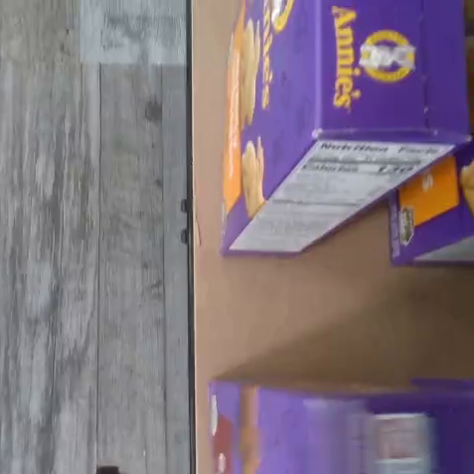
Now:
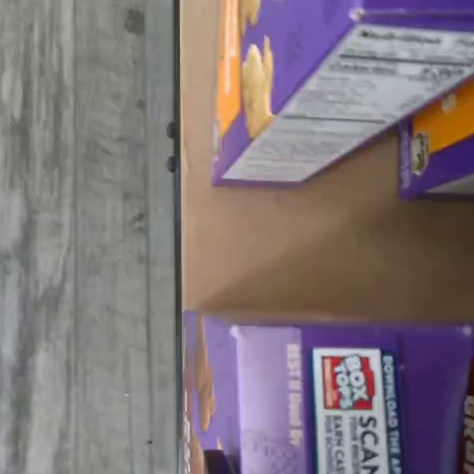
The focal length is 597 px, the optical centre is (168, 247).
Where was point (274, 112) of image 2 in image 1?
[266, 198]
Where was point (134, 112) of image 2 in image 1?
[152, 190]
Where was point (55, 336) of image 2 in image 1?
[78, 395]
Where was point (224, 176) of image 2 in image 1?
[231, 247]
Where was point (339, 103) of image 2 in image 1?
[318, 192]
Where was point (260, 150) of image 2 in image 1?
[259, 227]
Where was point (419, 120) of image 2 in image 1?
[404, 196]
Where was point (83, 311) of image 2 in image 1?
[105, 372]
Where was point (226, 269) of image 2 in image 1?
[235, 332]
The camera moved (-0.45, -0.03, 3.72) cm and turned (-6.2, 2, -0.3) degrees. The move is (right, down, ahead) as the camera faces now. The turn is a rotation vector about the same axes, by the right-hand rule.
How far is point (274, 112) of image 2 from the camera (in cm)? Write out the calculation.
Match in image 1: (266, 198)
Lens distortion: small
Corrected for the turn = (266, 198) rotated by (6.2, -2, 0.3) degrees = (246, 133)
Disparity in x = 246 − 274 = -28 px
Pixels from centre = 246 − 168 = 78 px
Depth = (focal length × move right − pixels from centre × move ahead) ÷ disparity = (597 × (-0.45) − 78 × 3.72) ÷ (-28) = (-268.65 − 290.16) ÷ (-28) = -558.81 ÷ (-28) = 20.0 cm
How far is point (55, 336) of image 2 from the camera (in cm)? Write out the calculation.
Match in image 1: (78, 395)
Lens distortion: small
Corrected for the turn = (78, 395) rotated by (6.2, -2, 0.3) degrees = (58, 328)
Disparity in y = 328 − 336 = -8 px, too small to triangulate
Estimated depth ≈ 38.1 cm
